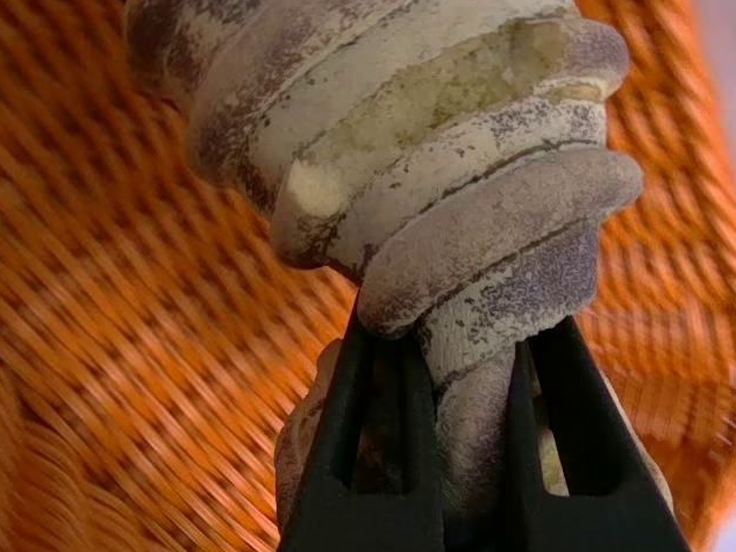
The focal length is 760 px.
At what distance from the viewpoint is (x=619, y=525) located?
0.07 meters

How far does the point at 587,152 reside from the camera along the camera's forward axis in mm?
89

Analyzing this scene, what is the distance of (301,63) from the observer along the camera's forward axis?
0.287ft

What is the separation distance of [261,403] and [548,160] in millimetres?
132

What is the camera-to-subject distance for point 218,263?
0.18 m

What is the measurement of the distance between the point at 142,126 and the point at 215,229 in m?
0.03

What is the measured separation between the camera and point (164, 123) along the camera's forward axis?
169mm

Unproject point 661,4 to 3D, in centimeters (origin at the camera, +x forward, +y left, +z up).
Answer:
(16.6, -6.5, 6.0)

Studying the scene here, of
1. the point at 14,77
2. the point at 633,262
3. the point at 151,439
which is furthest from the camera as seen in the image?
the point at 633,262

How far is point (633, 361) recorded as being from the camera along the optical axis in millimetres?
241

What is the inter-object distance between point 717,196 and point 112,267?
151 millimetres

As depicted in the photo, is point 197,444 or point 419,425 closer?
point 419,425

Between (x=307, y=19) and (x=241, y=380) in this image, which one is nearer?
(x=307, y=19)

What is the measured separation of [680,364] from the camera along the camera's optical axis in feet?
0.77

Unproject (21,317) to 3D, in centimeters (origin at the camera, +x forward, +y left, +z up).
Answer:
(16.0, 7.3, -0.9)

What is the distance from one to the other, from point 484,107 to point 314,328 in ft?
0.41

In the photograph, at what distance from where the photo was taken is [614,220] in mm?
210

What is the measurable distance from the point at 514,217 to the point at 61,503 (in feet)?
0.37

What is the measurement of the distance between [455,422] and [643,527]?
0.02 meters

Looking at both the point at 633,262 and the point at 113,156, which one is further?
the point at 633,262

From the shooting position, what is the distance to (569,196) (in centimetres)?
8.6

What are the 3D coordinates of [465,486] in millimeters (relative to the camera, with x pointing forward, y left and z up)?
(86, -11, -24)

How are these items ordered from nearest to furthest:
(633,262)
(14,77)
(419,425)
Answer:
(419,425) < (14,77) < (633,262)
